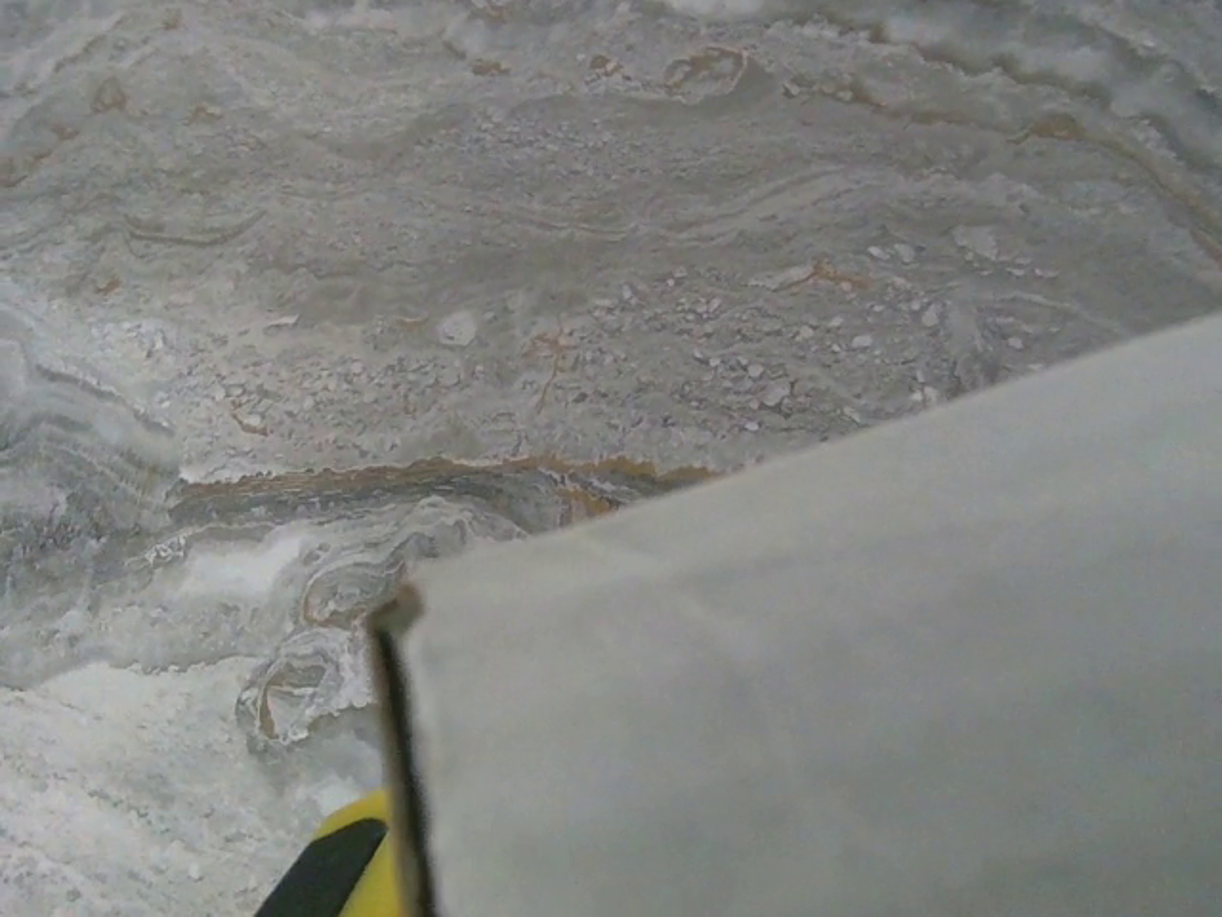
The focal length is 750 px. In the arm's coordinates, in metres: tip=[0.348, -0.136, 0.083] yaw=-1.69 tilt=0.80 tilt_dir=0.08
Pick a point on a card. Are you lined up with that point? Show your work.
Card: at (821, 688)
Spot straight below the gripper: (696, 733)
Gap right in the picture ≈ 0.025 m
Gap up in the picture ≈ 0.008 m
Picture right, in the arm's axes = (cos(yaw), sin(yaw)) = (cos(-1.69), sin(-1.69)) = (-0.119, -0.993)
Picture up, in the arm's axes = (-sin(yaw), cos(yaw)) = (0.993, -0.119)
Move = gap right · picture right + gap up · picture up = 0.025 · (-0.119, -0.993) + 0.008 · (0.993, -0.119) = (0.005, -0.026) m
New position = tip + move = (0.348, -0.136) + (0.005, -0.026) = (0.353, -0.162) m
Distance to move = √(0.005² + (-0.026)²) = 0.026 m
Lined up (within 0.02 m)? 0.026 ≥ 0.02, so no
